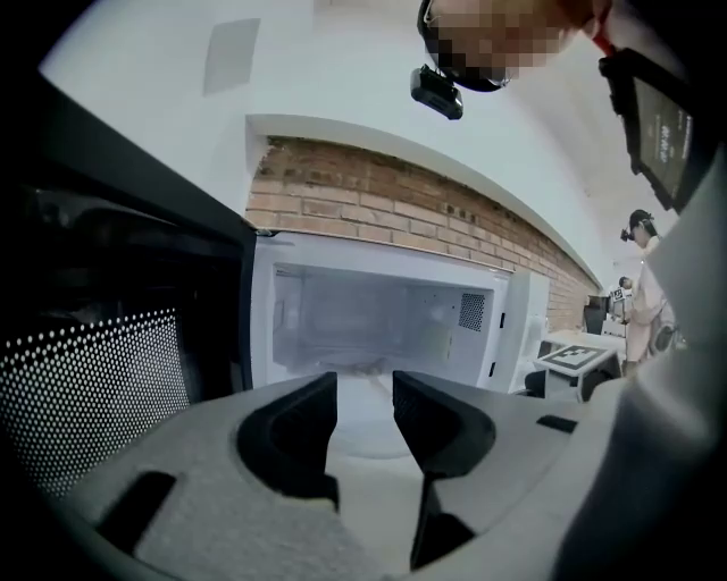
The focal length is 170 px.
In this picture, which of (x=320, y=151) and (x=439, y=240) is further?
(x=439, y=240)

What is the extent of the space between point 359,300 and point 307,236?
296 mm

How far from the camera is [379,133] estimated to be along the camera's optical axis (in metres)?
0.40

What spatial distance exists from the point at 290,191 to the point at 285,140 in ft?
0.70

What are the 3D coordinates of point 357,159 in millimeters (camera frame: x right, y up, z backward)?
(-20, 457, -517)

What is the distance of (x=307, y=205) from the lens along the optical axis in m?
0.49

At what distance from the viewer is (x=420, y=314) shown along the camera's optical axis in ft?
1.27

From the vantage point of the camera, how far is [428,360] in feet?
1.07

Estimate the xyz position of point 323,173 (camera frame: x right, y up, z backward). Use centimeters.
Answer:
(-13.0, 38.2, -49.2)

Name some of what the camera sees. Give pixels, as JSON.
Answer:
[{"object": "plate", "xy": [367, 414]}]

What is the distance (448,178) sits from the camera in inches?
23.85

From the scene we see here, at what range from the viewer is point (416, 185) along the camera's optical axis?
57.6 centimetres

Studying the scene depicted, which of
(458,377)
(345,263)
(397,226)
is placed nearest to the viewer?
(345,263)

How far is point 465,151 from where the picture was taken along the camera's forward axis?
45.9 centimetres

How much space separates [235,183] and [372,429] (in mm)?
625

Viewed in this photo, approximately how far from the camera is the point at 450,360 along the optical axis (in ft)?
0.89

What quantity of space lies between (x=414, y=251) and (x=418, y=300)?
0.26 m

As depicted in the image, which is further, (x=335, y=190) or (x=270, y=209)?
(x=335, y=190)
